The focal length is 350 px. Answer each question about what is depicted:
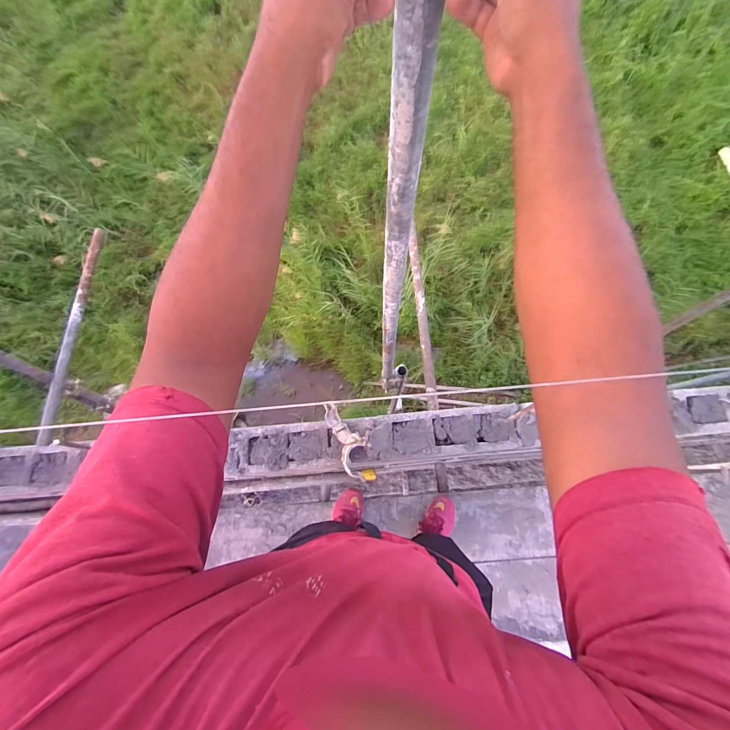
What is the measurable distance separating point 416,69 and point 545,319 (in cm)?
30.3

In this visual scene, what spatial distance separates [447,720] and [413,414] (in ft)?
2.888

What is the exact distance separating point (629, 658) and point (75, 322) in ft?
8.127

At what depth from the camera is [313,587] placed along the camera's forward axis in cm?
28.3

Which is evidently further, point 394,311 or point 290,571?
point 394,311

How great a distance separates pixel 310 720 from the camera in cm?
17.6

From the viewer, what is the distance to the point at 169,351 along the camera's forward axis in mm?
280

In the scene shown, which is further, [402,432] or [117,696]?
[402,432]

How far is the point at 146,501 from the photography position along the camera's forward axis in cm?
21.5

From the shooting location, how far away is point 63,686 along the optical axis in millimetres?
153

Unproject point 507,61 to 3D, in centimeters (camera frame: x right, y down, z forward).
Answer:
(11.7, -24.8, 29.0)

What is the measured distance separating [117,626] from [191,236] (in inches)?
9.94

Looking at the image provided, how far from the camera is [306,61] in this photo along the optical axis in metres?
0.261

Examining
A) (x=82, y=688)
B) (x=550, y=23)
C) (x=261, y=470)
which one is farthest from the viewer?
(x=261, y=470)

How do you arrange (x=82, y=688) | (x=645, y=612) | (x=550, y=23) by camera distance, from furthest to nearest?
(x=550, y=23) → (x=645, y=612) → (x=82, y=688)

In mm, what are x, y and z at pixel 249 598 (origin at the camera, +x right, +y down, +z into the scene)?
(-80, 162, 245)

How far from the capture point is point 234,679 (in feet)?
0.597

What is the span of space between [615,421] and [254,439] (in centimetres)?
94.8

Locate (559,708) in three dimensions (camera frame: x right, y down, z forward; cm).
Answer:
(9.1, 16.2, 16.7)

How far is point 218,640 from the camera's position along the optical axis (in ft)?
0.646

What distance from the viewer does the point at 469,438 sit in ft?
3.319

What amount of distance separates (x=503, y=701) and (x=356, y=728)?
0.241ft

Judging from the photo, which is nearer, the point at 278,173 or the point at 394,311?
the point at 278,173
